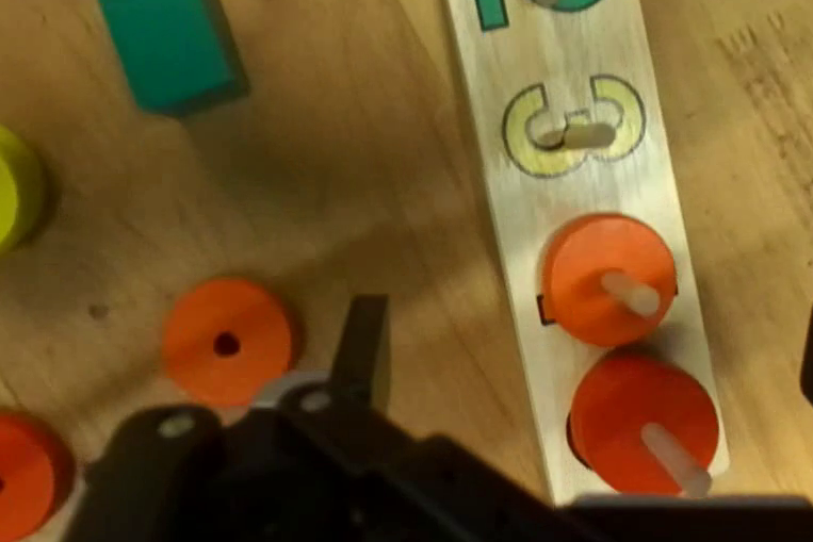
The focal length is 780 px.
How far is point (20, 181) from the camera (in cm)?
20.6
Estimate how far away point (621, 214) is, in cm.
22.1
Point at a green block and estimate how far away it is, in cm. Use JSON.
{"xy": [163, 36], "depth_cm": 19.0}
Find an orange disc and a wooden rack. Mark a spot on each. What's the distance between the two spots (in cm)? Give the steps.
Orange disc: pixel (596, 285), depth ≈ 21.7 cm
Wooden rack: pixel (553, 60), depth ≈ 22.0 cm
Difference across the image ≈ 6.4 cm
Depth difference = 22.0 − 21.7 = 0.3 cm
Total distance = √(difference across the image² + depth difference²) = √(6.4² + 0.3²) = 6.4 cm
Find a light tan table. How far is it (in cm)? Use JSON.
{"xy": [366, 195], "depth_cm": 23.0}
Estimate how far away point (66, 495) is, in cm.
22.6
